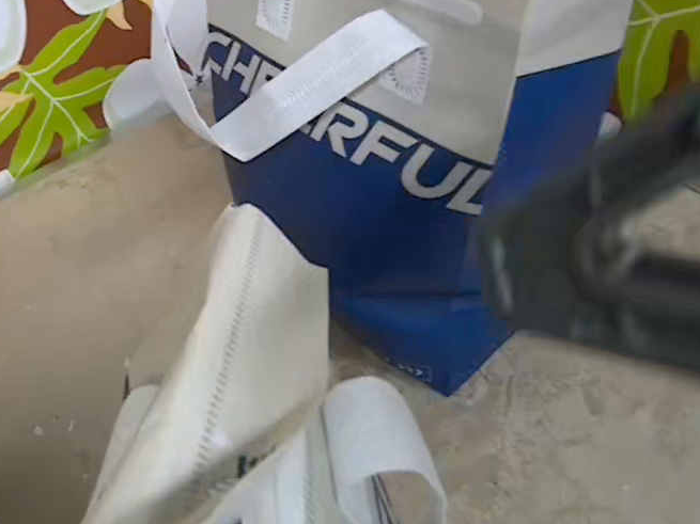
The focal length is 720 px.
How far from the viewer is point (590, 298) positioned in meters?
0.104

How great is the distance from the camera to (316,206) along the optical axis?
1.394ft

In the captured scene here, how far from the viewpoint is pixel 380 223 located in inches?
15.75

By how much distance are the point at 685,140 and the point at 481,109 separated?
9.65 inches

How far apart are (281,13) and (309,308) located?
22.7 centimetres

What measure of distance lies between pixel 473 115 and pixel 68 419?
0.305 meters

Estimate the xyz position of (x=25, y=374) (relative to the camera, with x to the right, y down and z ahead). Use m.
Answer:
(-0.225, 0.074, 0.472)

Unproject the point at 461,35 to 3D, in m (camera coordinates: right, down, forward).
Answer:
(0.045, -0.092, 0.321)

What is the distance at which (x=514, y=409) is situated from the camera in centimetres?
47.3

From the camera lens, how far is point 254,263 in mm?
190

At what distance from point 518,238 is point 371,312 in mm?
345

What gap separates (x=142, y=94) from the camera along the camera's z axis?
0.705 m

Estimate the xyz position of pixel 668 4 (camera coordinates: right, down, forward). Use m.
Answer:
(0.244, -0.196, 0.630)

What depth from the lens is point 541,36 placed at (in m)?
0.318

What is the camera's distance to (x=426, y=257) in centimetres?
40.1

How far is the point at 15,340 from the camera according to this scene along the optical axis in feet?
1.607

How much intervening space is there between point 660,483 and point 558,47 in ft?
0.781
